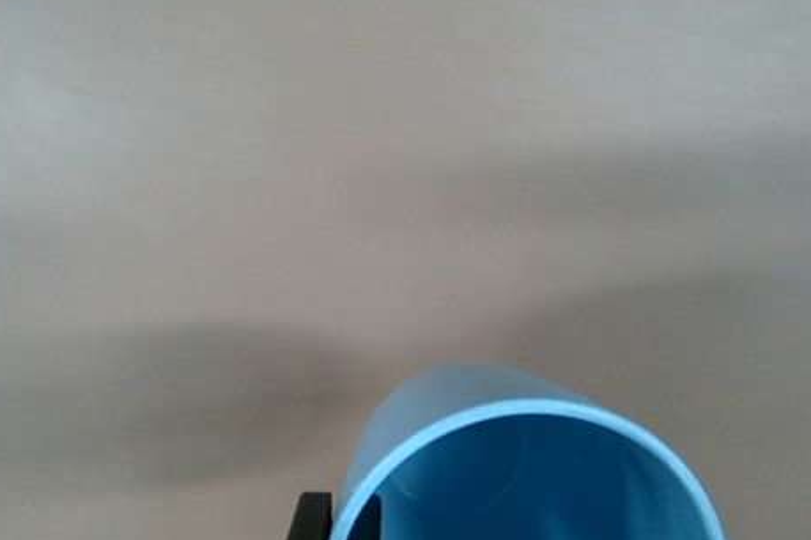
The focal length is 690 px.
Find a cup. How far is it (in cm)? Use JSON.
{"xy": [553, 533], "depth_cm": 20.3}
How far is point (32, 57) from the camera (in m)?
0.281
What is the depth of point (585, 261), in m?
0.317
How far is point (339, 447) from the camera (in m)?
0.330
